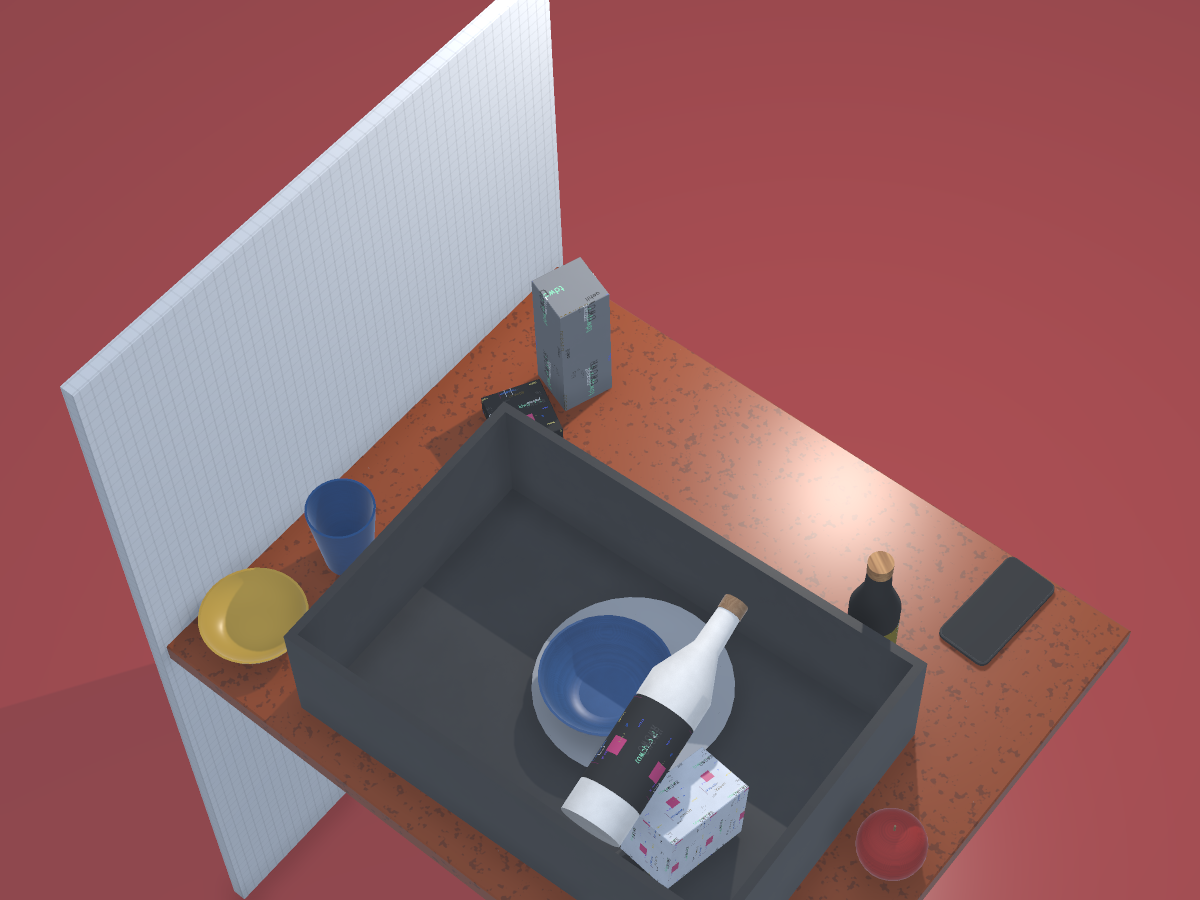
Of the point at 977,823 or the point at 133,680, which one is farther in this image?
the point at 133,680

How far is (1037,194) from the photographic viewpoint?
4.307 m

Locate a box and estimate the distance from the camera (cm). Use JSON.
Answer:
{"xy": [687, 818], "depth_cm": 275.5}

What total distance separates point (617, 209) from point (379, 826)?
1.208 meters

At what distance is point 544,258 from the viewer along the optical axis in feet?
10.749

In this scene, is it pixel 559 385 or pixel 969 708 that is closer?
pixel 969 708

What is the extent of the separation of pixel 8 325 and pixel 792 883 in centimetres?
197.7

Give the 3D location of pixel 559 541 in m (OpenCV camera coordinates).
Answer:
(-0.050, 0.112, 3.079)

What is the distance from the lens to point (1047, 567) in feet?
12.771

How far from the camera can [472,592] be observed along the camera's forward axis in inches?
119.74

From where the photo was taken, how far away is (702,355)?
162.68 inches

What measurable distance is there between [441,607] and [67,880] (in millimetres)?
942

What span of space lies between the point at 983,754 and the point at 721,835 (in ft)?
1.089

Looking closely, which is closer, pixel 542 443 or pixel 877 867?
pixel 877 867

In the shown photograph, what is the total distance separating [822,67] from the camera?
4.480 metres

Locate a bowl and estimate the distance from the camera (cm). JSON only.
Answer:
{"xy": [597, 670], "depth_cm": 296.9}

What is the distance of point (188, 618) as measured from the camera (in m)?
3.019

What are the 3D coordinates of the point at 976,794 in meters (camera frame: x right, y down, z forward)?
(0.433, 0.396, 2.881)

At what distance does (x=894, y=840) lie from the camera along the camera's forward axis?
277.2 centimetres
